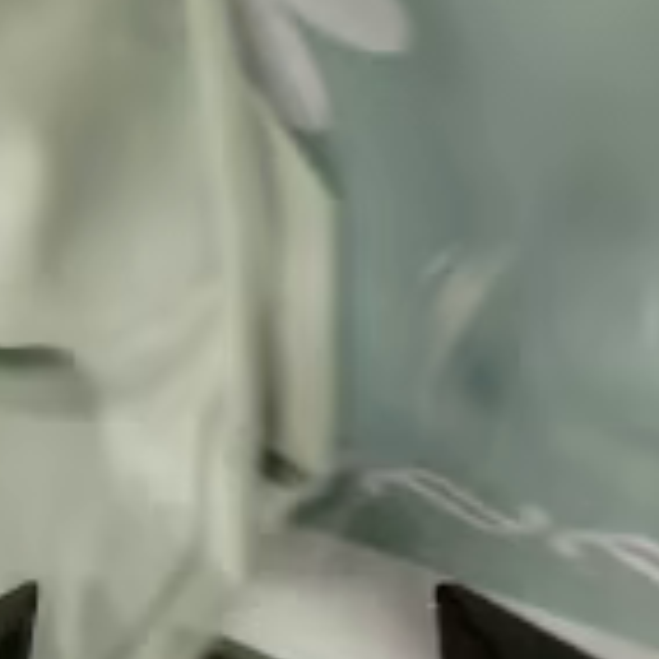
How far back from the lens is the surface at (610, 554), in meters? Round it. 0.18
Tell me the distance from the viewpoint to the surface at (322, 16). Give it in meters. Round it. 0.16
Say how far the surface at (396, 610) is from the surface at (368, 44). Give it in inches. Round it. 5
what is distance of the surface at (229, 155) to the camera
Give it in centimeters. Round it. 18
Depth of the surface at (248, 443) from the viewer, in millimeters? 209
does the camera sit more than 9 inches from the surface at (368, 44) No.
